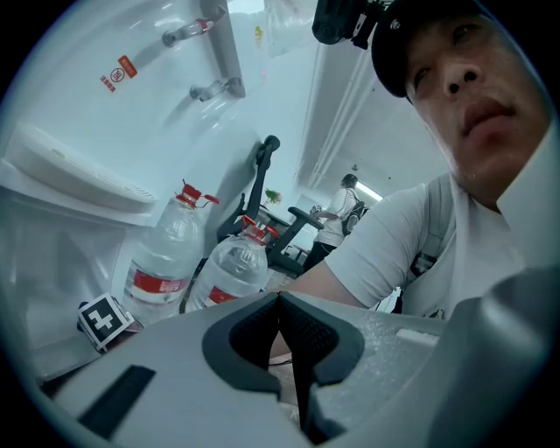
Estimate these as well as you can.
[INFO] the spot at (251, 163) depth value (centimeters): 102
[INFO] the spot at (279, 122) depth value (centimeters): 108
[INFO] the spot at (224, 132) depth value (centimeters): 59
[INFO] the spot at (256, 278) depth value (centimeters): 50
